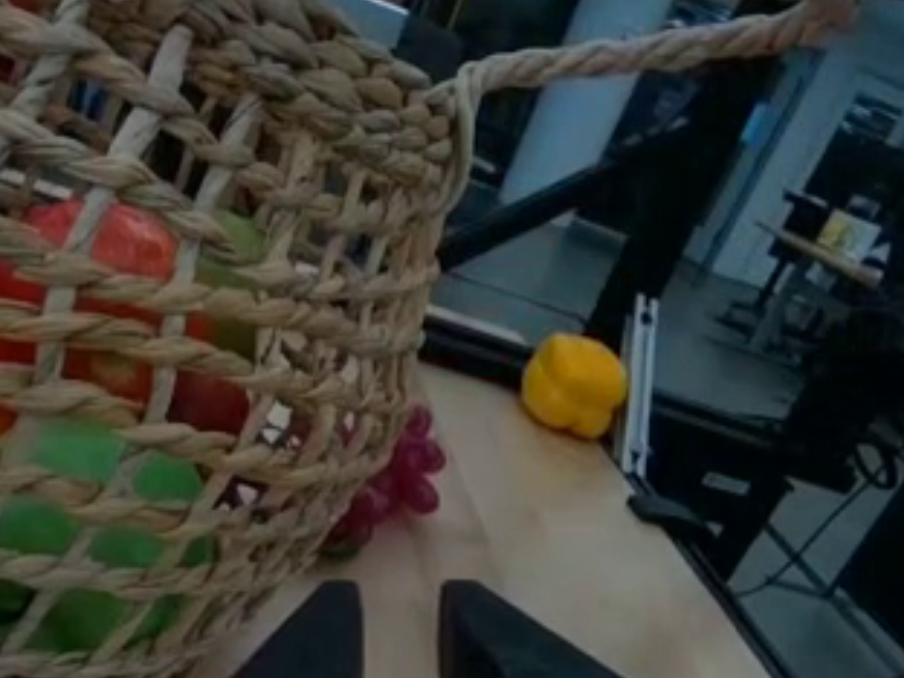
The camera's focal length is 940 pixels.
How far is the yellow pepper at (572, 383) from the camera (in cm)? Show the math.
Real size ≈ 7.5 cm
Endpoints: (529, 362), (617, 406)
Size in pixels = √((617 - 529)² + (406 - 362)²) = 98 px
Depth = focal length × real size / size in pixels = 940 × 7.5 / 98 = 71.9 cm
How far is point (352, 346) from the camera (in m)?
0.27
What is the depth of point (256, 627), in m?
0.36
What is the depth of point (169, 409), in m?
0.23
